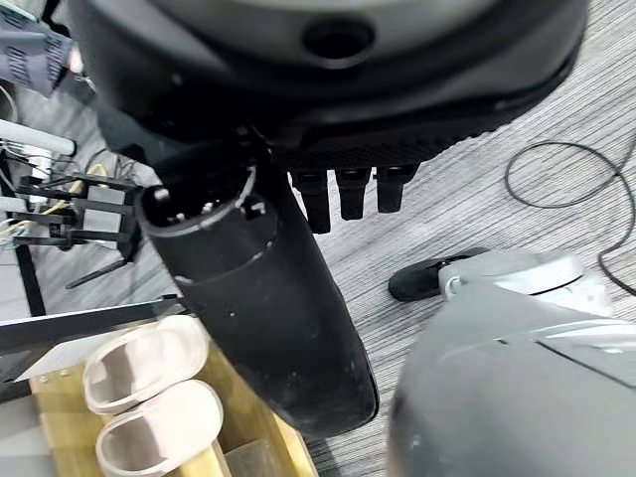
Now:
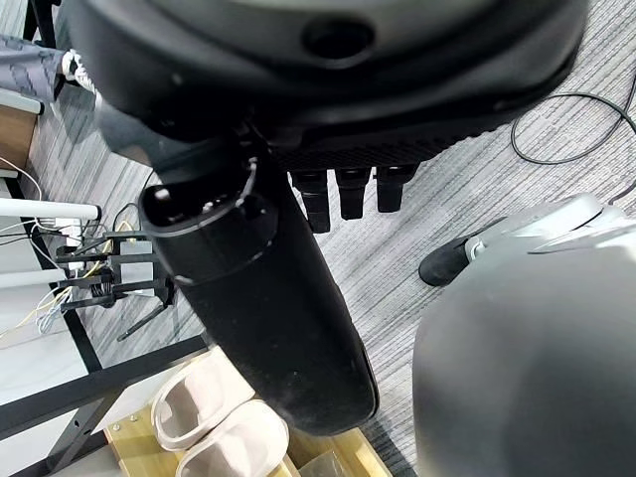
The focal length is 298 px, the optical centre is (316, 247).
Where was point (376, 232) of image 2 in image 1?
[356, 235]
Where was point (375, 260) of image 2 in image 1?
[349, 263]
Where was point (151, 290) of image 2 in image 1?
[113, 243]
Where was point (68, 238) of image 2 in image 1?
[35, 168]
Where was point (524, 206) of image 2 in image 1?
[501, 242]
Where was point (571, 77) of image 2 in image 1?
[575, 127]
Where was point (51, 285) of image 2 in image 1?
[7, 214]
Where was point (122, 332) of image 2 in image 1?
[74, 279]
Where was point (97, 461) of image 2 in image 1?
[17, 410]
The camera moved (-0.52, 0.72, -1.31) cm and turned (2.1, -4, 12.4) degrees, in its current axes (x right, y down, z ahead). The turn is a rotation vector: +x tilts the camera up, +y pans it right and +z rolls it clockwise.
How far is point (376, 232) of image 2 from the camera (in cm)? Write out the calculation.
Match in image 1: (356, 235)
Lens distortion: small
With the camera's turn undone = (356, 235) rotated by (-2.1, 4, -12.4) degrees = (375, 235)
Disparity in y = 235 − 232 = 3 px, too small to triangulate
Estimated depth ≈ 64.1 cm
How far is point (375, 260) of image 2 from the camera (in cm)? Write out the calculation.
Match in image 1: (349, 263)
Lens distortion: small
With the camera's turn undone = (349, 263) rotated by (-2.1, 4, -12.4) degrees = (374, 264)
Disparity in y = 264 − 260 = 4 px, too small to triangulate
Estimated depth ≈ 64.4 cm
